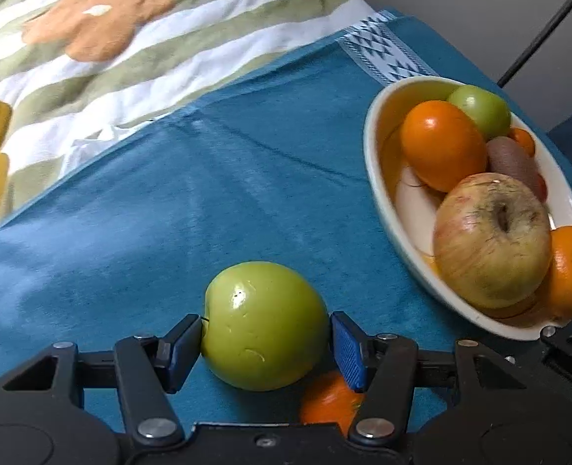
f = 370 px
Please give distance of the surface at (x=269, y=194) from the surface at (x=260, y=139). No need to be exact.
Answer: Approx. 4 cm.
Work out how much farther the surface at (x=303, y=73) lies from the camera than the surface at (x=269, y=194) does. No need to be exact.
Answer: Approx. 6 cm.
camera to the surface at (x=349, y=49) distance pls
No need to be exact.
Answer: Approx. 30 cm.
